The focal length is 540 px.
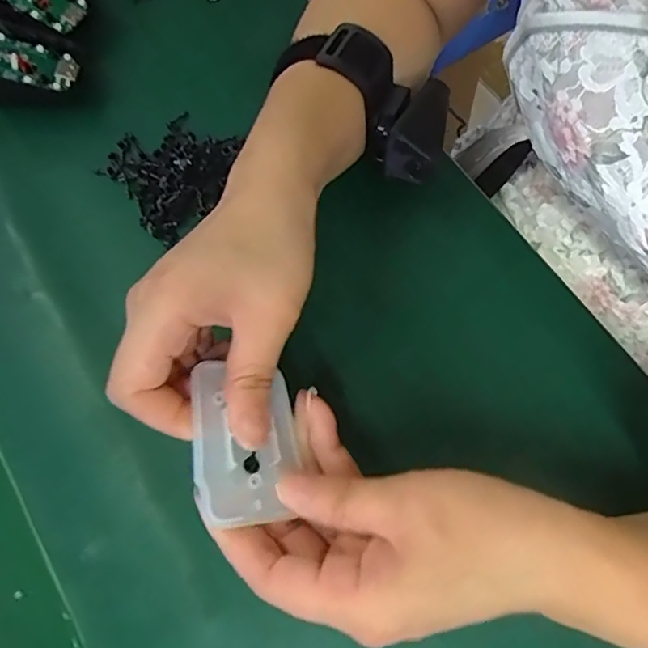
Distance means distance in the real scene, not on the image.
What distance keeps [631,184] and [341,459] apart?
6.51 inches

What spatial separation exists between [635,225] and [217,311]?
0.572 ft

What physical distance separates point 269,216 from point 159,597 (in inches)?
7.10

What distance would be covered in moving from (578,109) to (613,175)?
31 millimetres

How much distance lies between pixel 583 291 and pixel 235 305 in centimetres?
21.2

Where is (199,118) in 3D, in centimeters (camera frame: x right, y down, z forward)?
(-8.9, -14.9, 39.8)

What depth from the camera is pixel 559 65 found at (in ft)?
0.684

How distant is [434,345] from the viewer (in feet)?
1.073

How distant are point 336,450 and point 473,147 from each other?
261 millimetres

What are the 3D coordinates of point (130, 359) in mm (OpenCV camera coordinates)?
(-72, 13, 211)

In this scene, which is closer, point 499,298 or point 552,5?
point 552,5

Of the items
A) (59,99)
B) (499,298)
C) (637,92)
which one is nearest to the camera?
(637,92)

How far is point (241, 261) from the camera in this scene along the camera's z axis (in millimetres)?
217

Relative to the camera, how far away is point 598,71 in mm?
202

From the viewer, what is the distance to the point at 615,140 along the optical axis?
0.681 feet

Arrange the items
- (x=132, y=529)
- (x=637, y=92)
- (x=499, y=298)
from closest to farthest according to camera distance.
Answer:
1. (x=637, y=92)
2. (x=132, y=529)
3. (x=499, y=298)

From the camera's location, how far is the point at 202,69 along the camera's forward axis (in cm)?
39.0

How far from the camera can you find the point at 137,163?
34.3 cm

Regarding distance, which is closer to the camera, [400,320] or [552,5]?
[552,5]

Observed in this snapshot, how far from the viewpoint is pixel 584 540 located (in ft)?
0.582

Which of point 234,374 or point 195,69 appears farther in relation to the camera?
point 195,69

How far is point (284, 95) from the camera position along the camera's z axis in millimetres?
269

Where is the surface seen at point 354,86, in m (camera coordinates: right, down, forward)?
(0.016, -0.120, 0.269)
